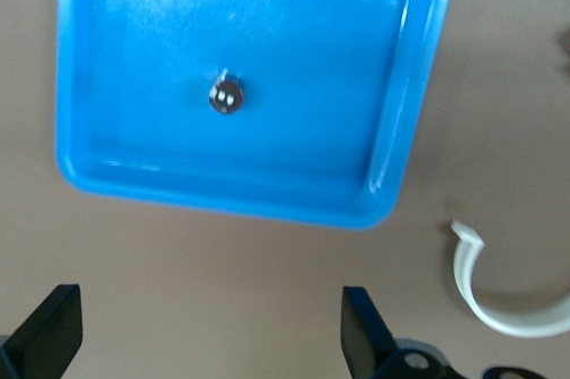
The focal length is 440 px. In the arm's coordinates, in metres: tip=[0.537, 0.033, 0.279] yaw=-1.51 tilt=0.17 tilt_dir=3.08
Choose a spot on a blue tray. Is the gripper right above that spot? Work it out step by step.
Blue tray: at (185, 5)
Where the gripper would land: (234, 133)
Offset right in the picture ≈ -0.043 m
Offset up in the picture ≈ 0.123 m
Picture right, in the arm's axes = (cos(yaw), sin(yaw)) = (cos(-1.51), sin(-1.51)) = (0.061, -0.998)
Picture up, in the arm's axes = (-sin(yaw), cos(yaw)) = (0.998, 0.061)
Move = offset right × picture right + offset up × picture up = -0.043 × (0.061, -0.998) + 0.123 × (0.998, 0.061) = (0.120, 0.050) m
Target = tip + move = (0.537, 0.033) + (0.120, 0.050) = (0.657, 0.083) m
Distance to move = √(0.120² + 0.050²) = 0.130 m
Lined up (within 0.02 m)? 0.130 ≥ 0.02, so no
